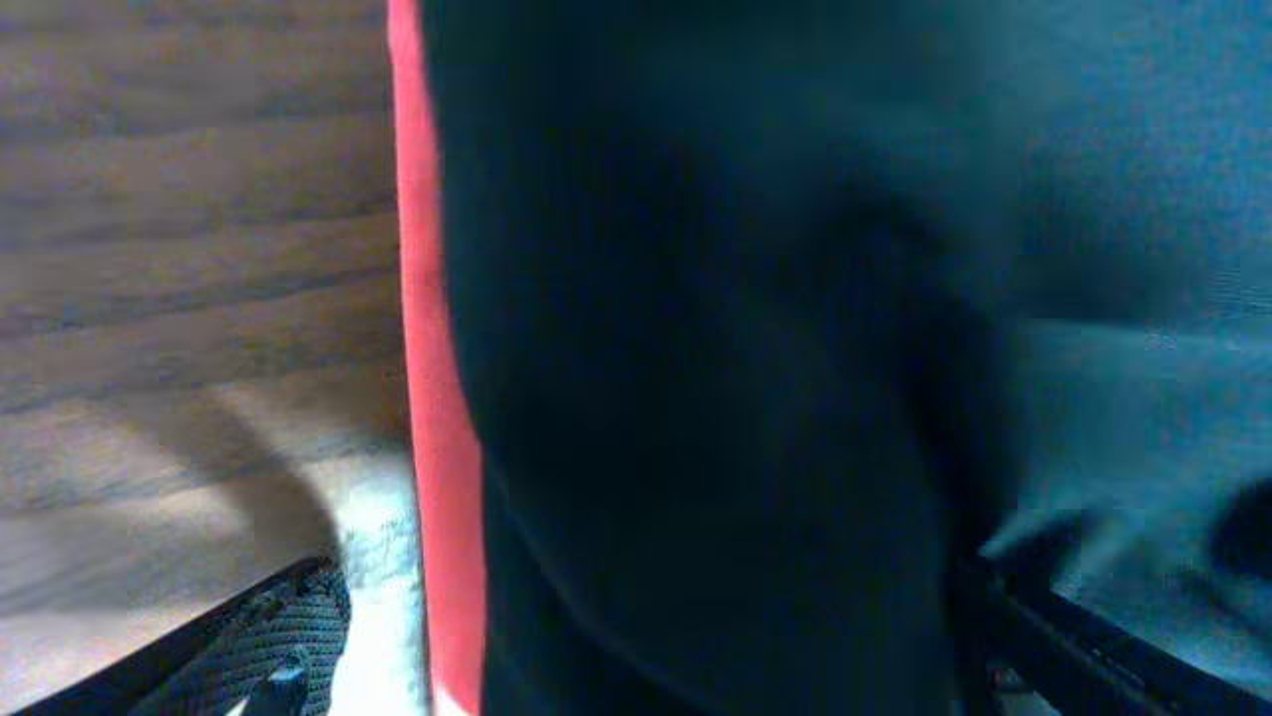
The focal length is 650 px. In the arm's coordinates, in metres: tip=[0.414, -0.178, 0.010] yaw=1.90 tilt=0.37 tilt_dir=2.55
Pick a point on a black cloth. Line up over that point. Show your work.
Black cloth: at (859, 235)
Where the gripper would land: (624, 565)
Error right in the image ~ 0.035 m
Error up in the image ~ 0.051 m
Image right, in the arm's axes = (cos(yaw), sin(yaw)) = (cos(1.90), sin(1.90)) = (-0.323, 0.946)
Image up, in the arm's axes = (-sin(yaw), cos(yaw)) = (-0.946, -0.323)
Move = error right * image right + error up * image up = 0.035 * (-0.323, 0.946) + 0.051 * (-0.946, -0.323) = (-0.060, 0.017) m
Goal = tip + move = (0.414, -0.178) + (-0.060, 0.017) = (0.354, -0.161) m
Length of the move = sqrt((-0.060)**2 + 0.017**2) = 0.062 m
Already lined up (within 0.02 m)? 0.062 >= 0.02, so no
